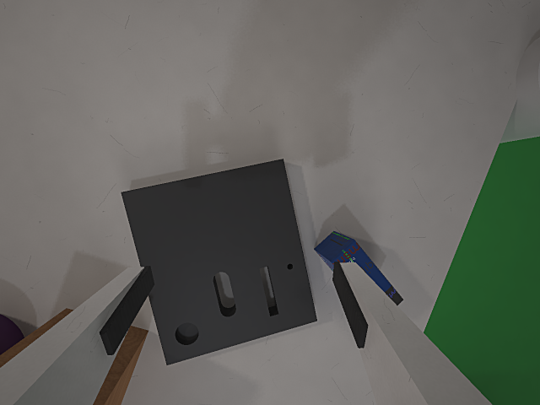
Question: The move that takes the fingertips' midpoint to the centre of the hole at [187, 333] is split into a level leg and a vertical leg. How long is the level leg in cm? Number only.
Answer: 7.8

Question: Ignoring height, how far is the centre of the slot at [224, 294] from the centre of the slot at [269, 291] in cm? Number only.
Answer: 3.3

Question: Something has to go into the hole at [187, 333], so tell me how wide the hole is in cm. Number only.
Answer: 1.7

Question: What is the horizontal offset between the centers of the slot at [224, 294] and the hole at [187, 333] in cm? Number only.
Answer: 3.8

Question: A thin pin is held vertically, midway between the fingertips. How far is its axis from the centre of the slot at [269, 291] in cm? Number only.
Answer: 4.6

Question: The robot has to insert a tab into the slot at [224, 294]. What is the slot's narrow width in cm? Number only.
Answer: 1.2

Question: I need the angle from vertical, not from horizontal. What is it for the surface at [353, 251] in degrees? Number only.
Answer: 90

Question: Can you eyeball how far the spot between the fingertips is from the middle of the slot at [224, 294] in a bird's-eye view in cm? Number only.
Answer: 4.2

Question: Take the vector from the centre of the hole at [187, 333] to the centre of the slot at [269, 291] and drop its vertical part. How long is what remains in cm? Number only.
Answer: 6.6

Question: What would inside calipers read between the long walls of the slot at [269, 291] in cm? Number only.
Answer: 0.7

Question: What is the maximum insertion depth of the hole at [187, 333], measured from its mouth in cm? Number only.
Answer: 0.6

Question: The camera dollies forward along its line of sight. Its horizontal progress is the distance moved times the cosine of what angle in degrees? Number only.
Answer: 81

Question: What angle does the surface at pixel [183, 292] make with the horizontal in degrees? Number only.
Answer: 0

